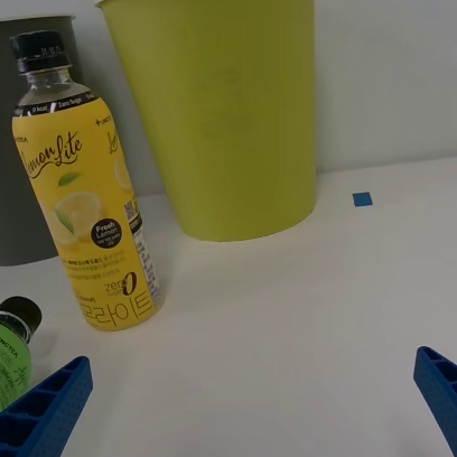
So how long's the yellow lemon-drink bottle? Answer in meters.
0.206m or so.
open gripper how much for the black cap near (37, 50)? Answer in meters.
Maybe 0.029m.
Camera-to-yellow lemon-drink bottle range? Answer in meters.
Close to 0.272m.
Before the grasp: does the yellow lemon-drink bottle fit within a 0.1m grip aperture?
Yep
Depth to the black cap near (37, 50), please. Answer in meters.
Its depth is about 0.265m.
